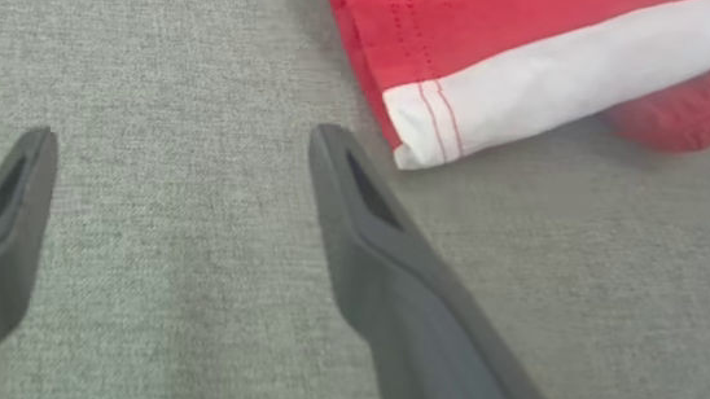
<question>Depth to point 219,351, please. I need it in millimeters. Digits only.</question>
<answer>155</answer>
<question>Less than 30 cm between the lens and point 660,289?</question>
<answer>yes</answer>
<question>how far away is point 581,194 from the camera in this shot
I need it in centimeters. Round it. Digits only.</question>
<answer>23</answer>
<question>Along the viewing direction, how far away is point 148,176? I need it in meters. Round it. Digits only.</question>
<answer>0.17</answer>
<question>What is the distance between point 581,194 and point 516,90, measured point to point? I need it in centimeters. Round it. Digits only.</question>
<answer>5</answer>
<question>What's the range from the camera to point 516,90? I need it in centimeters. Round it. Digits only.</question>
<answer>20</answer>
